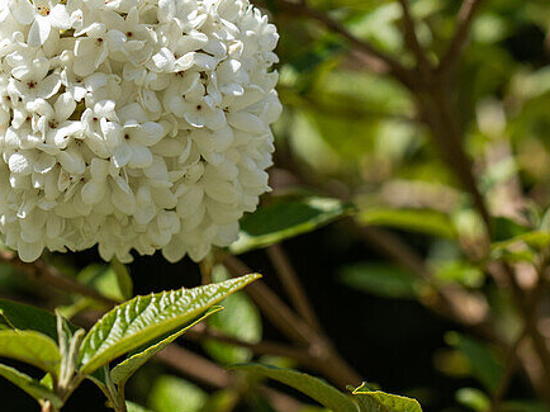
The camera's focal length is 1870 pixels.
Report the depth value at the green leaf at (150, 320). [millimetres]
430

